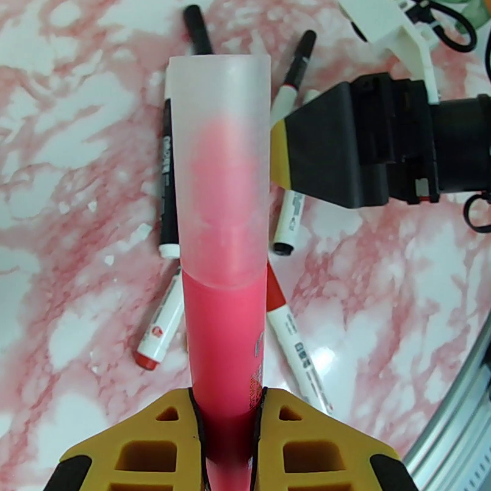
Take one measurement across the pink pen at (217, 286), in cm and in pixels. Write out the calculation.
Physical size ~ 1.4 cm
Opposite edges: (183, 286), (265, 286)
Size in pixels = 265 - 183 = 82 px
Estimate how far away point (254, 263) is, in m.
0.07
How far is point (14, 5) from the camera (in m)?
0.28
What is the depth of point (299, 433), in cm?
7.0
